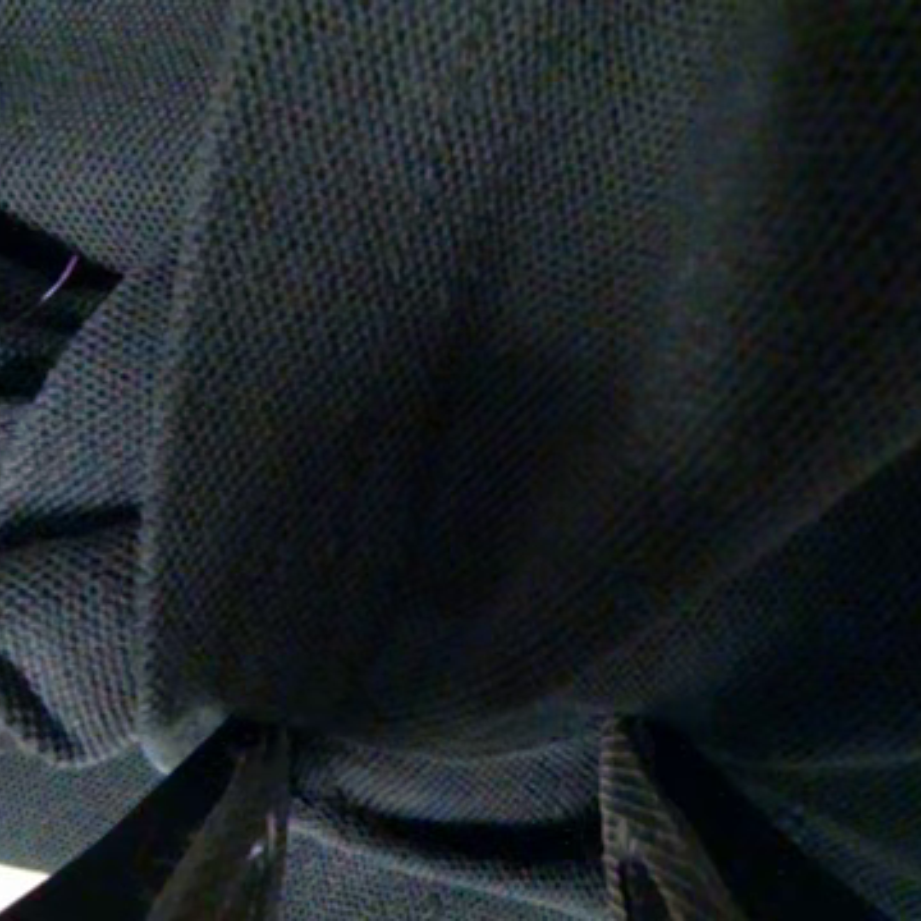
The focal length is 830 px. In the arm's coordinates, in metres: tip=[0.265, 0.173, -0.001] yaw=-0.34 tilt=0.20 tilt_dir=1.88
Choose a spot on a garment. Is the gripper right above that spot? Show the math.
Garment: at (635, 359)
Spot straight below the gripper: (440, 761)
Error right in the picture ≈ 0.018 m
Error up in the picture ≈ 0.049 m
Picture right, in the arm's axes = (cos(yaw), sin(yaw)) = (cos(-0.34), sin(-0.34)) = (0.943, -0.333)
Picture up, in the arm's axes = (-sin(yaw), cos(yaw)) = (0.333, 0.943)
Move = error right · picture right + error up · picture up = 0.018 · (0.943, -0.333) + 0.049 · (0.333, 0.943) = (0.033, 0.040) m
Goal = tip + move = (0.265, 0.173) + (0.033, 0.040) = (0.298, 0.213) m
Distance to move = √(0.033² + 0.040²) = 0.052 m
Lined up (within 0.02 m)? 0.052 ≥ 0.02, so no
